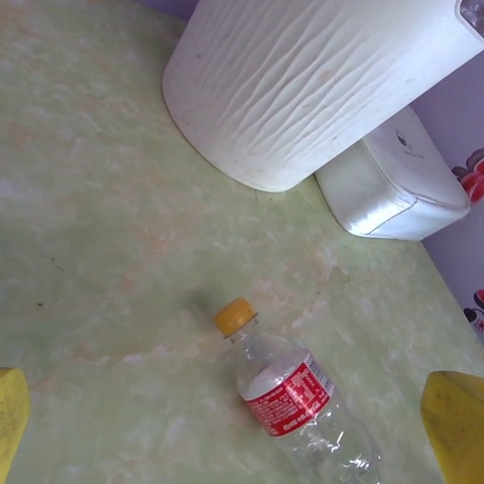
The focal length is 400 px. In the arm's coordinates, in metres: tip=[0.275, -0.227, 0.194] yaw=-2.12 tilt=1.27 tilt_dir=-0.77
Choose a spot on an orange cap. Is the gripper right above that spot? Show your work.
Orange cap: pixel (238, 312)
Spot straight below the gripper: (36, 469)
Gap right in the picture ≈ 0.104 m
Gap up in the picture ≈ 0.109 m
Picture right, in the arm's axes = (cos(yaw), sin(yaw)) = (cos(-2.12), sin(-2.12)) = (-0.522, -0.853)
Picture up, in the arm's axes = (-sin(yaw), cos(yaw)) = (0.853, -0.522)
Move = gap right * picture right + gap up * picture up = 0.104 * (-0.522, -0.853) + 0.109 * (0.853, -0.522) = (0.039, -0.146) m
Target = tip + move = (0.275, -0.227) + (0.039, -0.146) = (0.314, -0.373) m
Distance to move = sqrt(0.039^2 + (-0.146)^2) = 0.151 m
Lined up (within 0.02 m)? 0.151 >= 0.02, so no
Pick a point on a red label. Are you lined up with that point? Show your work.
Red label: pixel (294, 402)
Spot straight below the gripper: (36, 469)
Gap right in the picture ≈ 0.143 m
Gap up in the picture ≈ 0.049 m
Picture right, in the arm's axes = (cos(yaw), sin(yaw)) = (cos(-2.12), sin(-2.12)) = (-0.522, -0.853)
Picture up, in the arm's axes = (-sin(yaw), cos(yaw)) = (0.853, -0.522)
Move = gap right * picture right + gap up * picture up = 0.143 * (-0.522, -0.853) + 0.049 * (0.853, -0.522) = (-0.033, -0.148) m
Target = tip + move = (0.275, -0.227) + (-0.033, -0.148) = (0.242, -0.375) m
Distance to move = sqrt((-0.033)^2 + (-0.148)^2) = 0.152 m
Lined up (within 0.02 m)? 0.152 >= 0.02, so no
